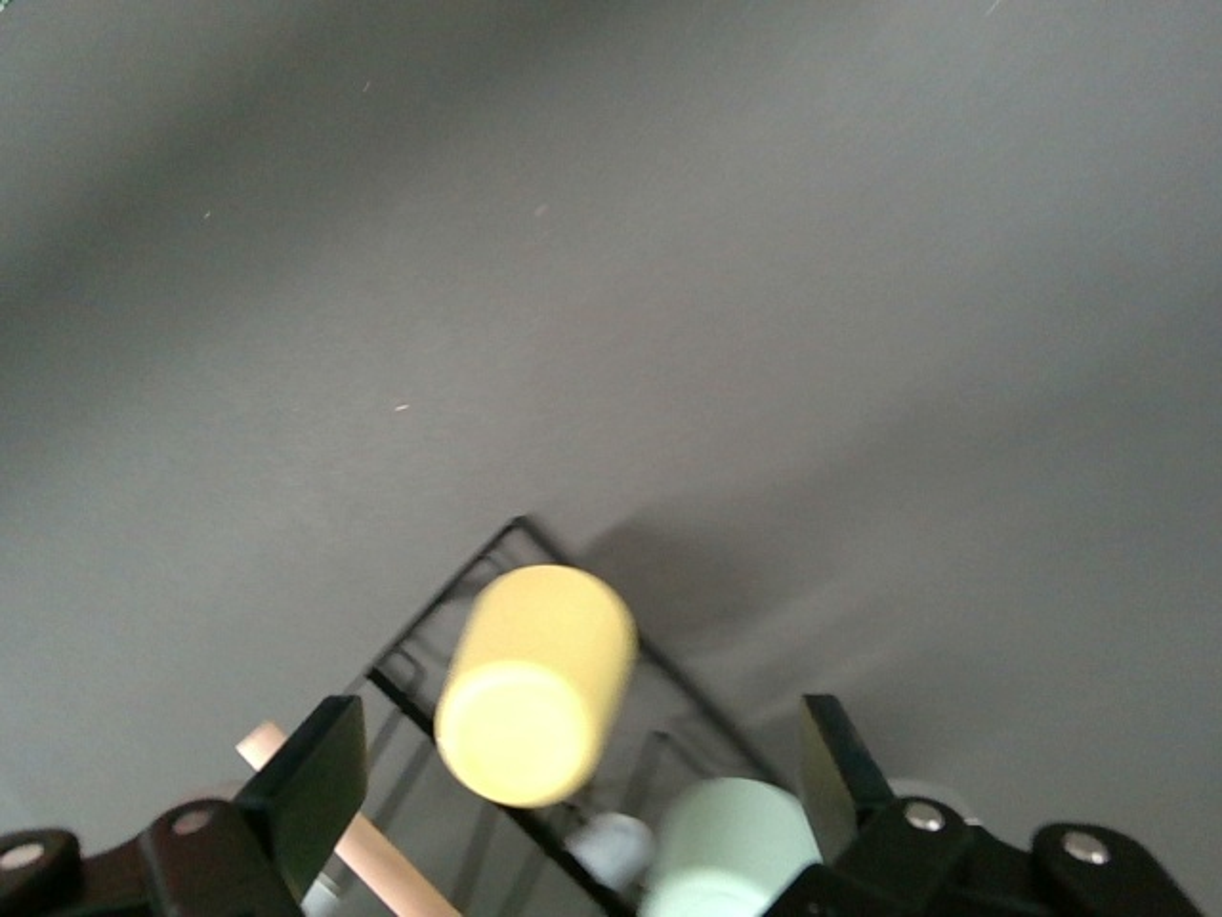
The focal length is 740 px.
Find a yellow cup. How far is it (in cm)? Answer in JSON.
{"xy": [537, 686], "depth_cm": 25.6}
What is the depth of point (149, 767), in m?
0.461
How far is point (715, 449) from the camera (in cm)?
39.6
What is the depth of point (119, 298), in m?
0.416
